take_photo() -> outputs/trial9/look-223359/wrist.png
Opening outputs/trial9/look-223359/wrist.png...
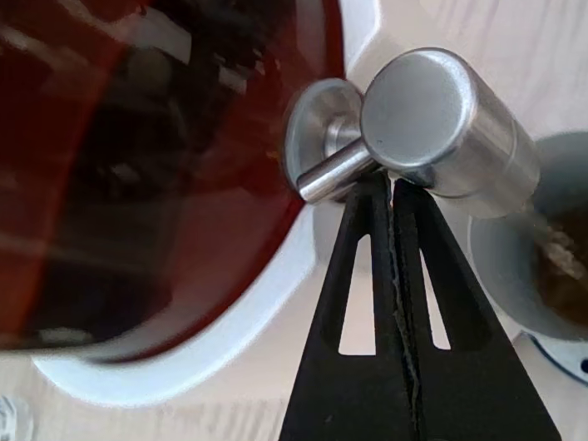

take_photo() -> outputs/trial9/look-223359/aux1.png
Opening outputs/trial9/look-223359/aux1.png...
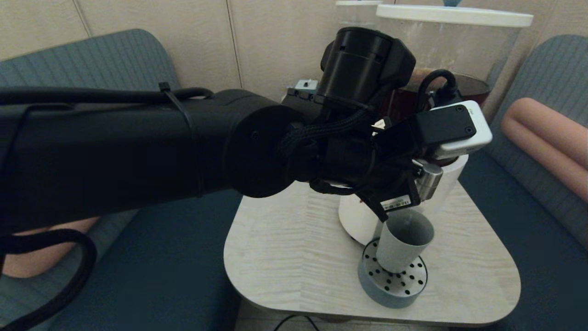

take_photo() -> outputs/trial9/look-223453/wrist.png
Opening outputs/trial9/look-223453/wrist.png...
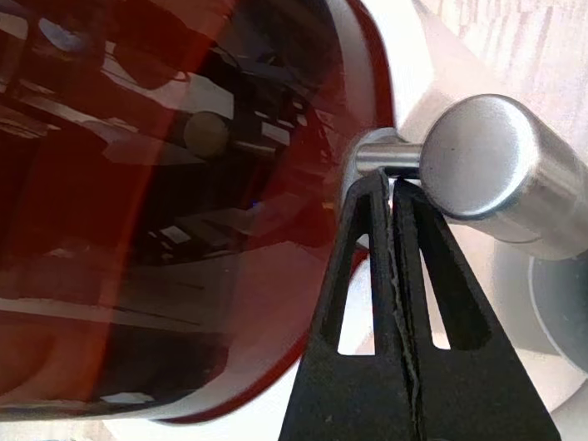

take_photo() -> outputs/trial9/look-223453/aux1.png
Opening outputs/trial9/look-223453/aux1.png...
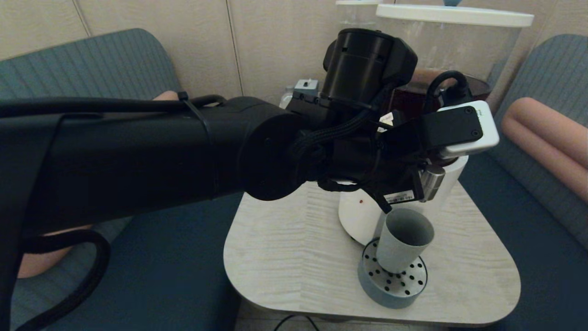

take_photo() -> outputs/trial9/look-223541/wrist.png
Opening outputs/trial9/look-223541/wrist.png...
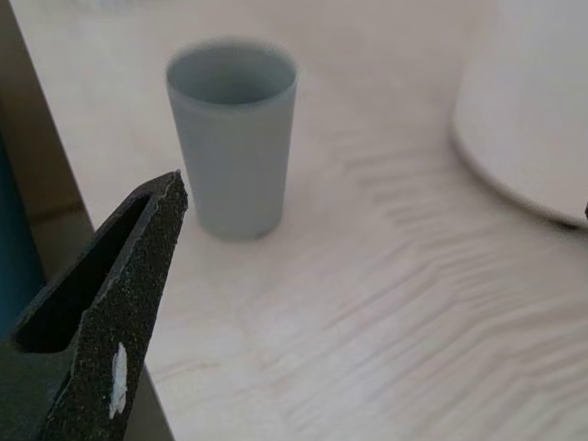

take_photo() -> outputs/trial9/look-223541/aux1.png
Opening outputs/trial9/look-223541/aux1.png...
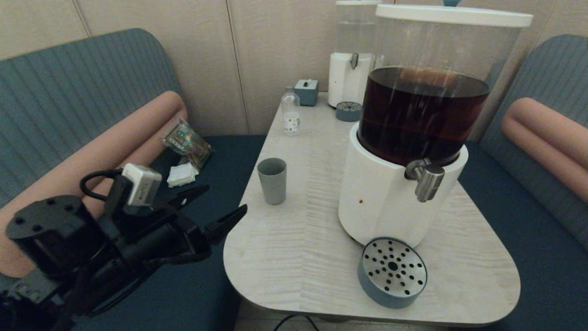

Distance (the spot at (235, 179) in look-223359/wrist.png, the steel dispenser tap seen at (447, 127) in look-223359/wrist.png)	2.8 inches.
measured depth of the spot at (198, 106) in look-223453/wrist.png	5.2 inches.
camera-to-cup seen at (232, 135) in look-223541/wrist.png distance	11.8 inches.
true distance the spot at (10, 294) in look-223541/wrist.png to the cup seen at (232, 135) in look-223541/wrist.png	20.9 inches.
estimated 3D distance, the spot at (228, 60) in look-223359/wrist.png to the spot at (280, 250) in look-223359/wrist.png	2.1 inches.
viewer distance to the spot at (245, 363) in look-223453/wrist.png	6.6 inches.
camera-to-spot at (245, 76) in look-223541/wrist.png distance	13.4 inches.
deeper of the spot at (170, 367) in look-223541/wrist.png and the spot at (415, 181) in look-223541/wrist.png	The spot at (415, 181) in look-223541/wrist.png.
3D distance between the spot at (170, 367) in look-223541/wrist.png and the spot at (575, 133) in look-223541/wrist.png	11.0 inches.
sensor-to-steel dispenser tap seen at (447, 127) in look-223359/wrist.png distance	3.6 inches.
